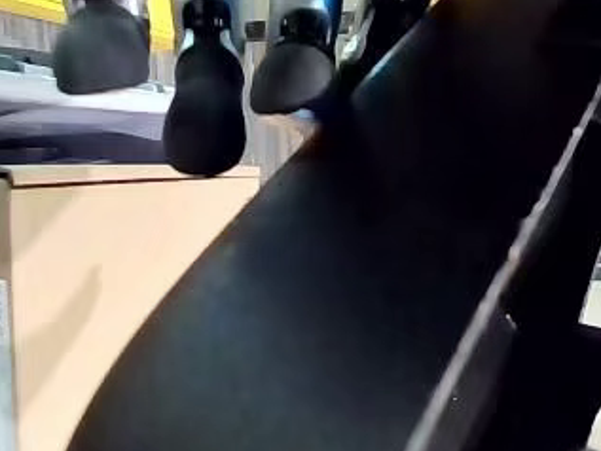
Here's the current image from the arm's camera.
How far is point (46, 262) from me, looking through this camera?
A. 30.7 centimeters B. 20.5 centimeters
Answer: A
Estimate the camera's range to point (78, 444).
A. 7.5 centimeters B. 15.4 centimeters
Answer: A
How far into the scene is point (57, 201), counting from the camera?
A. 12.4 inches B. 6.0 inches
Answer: A
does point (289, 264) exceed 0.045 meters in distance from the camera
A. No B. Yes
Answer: B
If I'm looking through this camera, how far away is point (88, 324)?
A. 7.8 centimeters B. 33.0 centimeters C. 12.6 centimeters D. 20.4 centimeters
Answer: B
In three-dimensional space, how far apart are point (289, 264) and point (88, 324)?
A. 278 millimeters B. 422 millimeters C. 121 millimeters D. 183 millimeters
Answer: A
